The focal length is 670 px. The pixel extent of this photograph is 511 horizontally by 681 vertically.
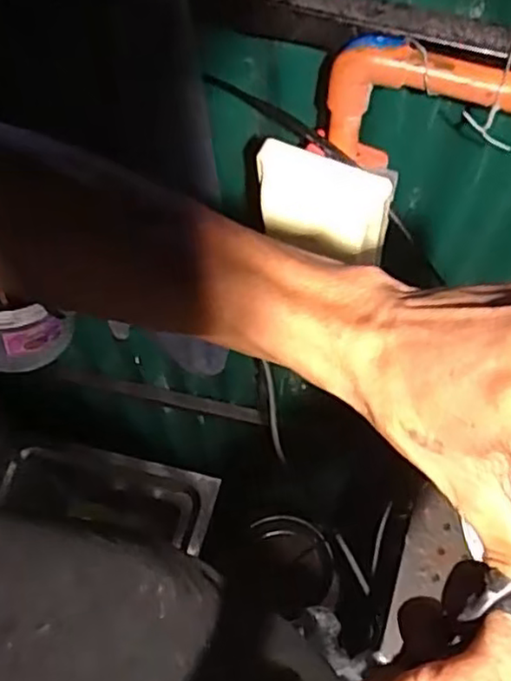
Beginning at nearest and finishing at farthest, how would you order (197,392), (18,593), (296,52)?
(18,593) → (296,52) → (197,392)

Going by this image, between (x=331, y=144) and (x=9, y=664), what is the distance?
1.192 ft

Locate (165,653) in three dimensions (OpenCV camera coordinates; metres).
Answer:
(-0.060, 0.209, 0.432)

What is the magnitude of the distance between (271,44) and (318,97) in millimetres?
50

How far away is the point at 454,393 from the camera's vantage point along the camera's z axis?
0.721 ft

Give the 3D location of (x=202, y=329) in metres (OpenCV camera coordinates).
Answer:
(-0.021, -0.003, 0.279)

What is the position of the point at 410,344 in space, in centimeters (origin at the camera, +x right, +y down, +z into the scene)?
(5.6, 0.2, 24.0)

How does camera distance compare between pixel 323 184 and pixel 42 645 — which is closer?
pixel 42 645

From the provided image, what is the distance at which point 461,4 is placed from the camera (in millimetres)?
442

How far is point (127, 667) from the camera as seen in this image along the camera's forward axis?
15.44 inches

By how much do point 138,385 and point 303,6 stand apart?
0.819m

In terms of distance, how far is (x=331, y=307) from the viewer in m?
0.263

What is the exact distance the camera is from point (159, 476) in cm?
142.2

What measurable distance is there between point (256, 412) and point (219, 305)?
2.916 ft

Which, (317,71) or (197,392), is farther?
(197,392)

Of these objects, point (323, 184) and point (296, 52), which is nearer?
point (323, 184)

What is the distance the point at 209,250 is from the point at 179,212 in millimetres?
23

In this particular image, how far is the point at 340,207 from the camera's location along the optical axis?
459 millimetres

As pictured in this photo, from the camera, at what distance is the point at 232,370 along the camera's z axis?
1.093m

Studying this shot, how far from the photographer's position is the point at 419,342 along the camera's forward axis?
9.33 inches

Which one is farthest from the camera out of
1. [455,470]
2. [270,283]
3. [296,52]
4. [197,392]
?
[197,392]

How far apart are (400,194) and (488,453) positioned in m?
0.426

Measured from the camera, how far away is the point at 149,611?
423 millimetres
